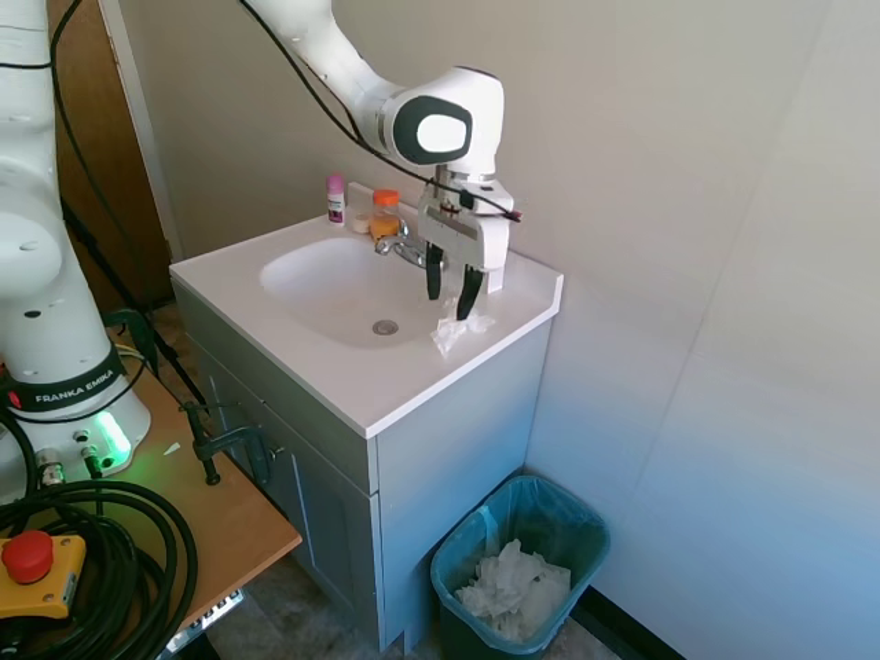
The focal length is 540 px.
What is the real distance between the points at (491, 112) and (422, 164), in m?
0.118
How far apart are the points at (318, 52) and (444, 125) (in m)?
0.182
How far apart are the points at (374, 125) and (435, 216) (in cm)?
17.7
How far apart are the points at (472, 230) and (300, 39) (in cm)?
31.6
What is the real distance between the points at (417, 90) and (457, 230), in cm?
20.0
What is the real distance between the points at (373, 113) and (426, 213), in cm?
18.8
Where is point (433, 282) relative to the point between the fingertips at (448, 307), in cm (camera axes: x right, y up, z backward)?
-2.5, 4.1, -1.4
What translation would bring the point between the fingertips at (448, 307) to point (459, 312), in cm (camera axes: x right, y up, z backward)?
1.6, -1.0, 4.7
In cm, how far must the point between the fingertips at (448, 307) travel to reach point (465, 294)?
7.1
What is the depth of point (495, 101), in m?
0.712
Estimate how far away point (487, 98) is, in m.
0.703
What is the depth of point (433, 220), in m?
0.838
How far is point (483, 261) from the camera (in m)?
0.741
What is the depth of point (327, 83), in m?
0.707
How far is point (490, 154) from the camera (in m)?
0.745
